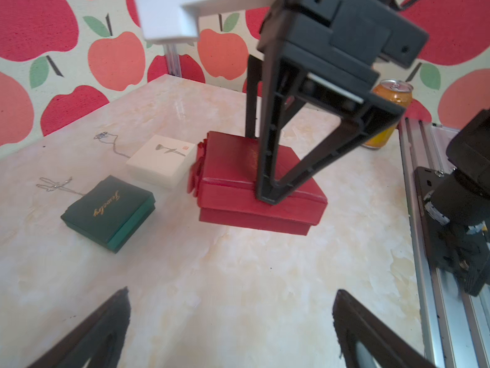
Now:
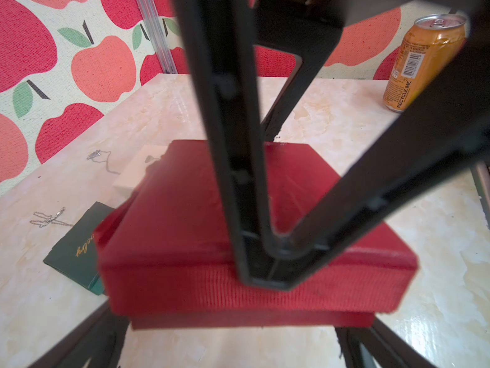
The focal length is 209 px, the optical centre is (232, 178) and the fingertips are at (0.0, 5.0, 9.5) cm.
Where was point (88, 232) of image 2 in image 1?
[105, 198]
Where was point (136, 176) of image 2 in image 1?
[148, 159]
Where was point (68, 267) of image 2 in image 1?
[84, 224]
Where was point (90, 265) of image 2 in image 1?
[106, 226]
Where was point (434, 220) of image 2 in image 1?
[377, 226]
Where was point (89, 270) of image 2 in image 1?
[105, 230]
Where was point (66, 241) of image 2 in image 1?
[82, 203]
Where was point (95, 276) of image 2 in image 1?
[112, 233]
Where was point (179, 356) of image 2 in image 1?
[179, 302]
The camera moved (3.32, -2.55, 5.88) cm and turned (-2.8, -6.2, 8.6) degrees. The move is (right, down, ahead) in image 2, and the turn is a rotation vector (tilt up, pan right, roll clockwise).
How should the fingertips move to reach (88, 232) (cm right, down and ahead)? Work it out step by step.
Same point in image 1: (105, 198)
Lens distortion: small
Corrected for the turn = (105, 198) rotated by (2.8, 6.2, -8.6) degrees = (138, 203)
Shift in x = 138 - 88 = 50 px
Pixels from centre = 138 - 232 = -94 px
Depth = (focal length * move right - pixels from centre * move ahead) / shift = (209 * 3.32 - (-94) * 5.88) / 50 = (693.88 - (-552.72)) / 50 = 1246.6 / 50 = 24.9 cm
Right of the camera ≈ -17.1 cm
Down from the camera ≈ 6.1 cm
Offset = (right, down, depth) - fingertips = (-17.1, 6.1, 24.9) - (0.0, 5.0, 9.5) = (-17.1, 1.1, 15.4) cm
Between the fingers? no
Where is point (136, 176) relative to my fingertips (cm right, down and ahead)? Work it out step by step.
Same point in image 1: (148, 159)
Lens distortion: small
Corrected for the turn = (148, 159) rotated by (2.8, 6.2, -8.6) degrees = (170, 160)
Shift in x = 170 - 136 = 34 px
Pixels from centre = 170 - 232 = -62 px
Depth = (focal length * move right - pixels from centre * move ahead) / shift = (209 * 3.32 - (-62) * 5.88) / 34 = (693.88 - (-364.56)) / 34 = 1058.44 / 34 = 31.1 cm
Right of the camera = (x - centre x) * depth / focal length = (136 - 232) * 31.1 / 209 = -14.3 cm
Down from the camera = (y - centre y) * depth / focal length = (176 - 178) * 31.1 / 209 = -0.3 cm
Offset = (right, down, depth) - fingertips = (-14.3, -0.3, 31.1) - (0.0, 5.0, 9.5) = (-14.3, -5.3, 21.6) cm
Between the fingers? no
